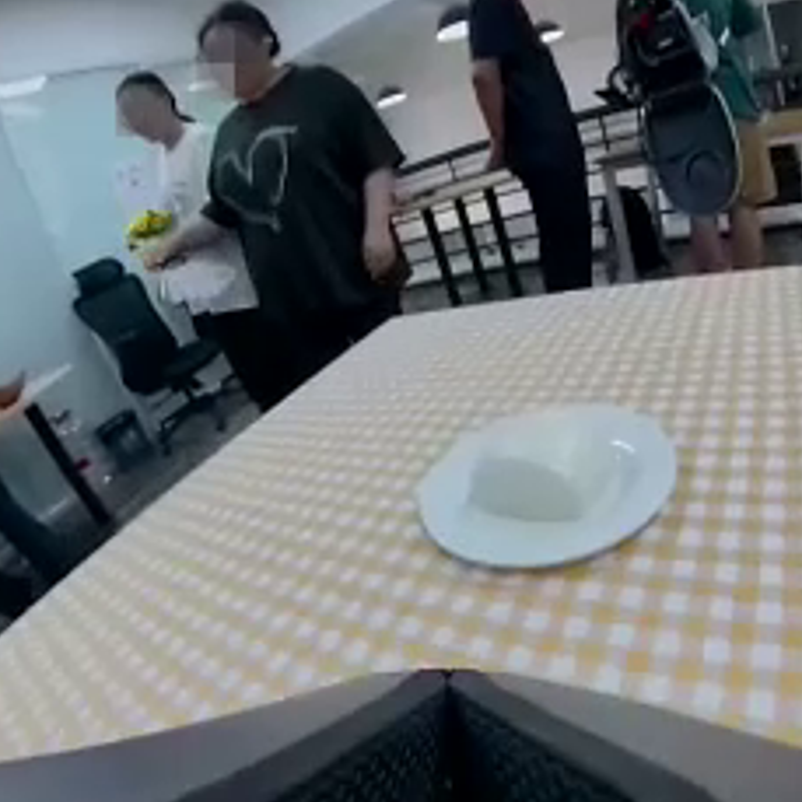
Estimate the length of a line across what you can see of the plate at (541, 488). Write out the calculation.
Actual size ≈ 16.0 cm
Opposite edges: (422, 486), (674, 486)
Size in the image = 674 - 422 = 252 px
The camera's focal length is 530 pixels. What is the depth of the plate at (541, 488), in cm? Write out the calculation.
Distance from the camera = focal length * actual size / size in the image = 530 * 16.0 / 252 = 33.7 cm
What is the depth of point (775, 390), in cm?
33.1
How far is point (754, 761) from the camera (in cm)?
6.1
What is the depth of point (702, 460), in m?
0.295
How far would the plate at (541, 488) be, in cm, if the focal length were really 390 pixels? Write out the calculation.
Distance from the camera = focal length * actual size / size in the image = 390 * 16.0 / 252 = 24.8 cm
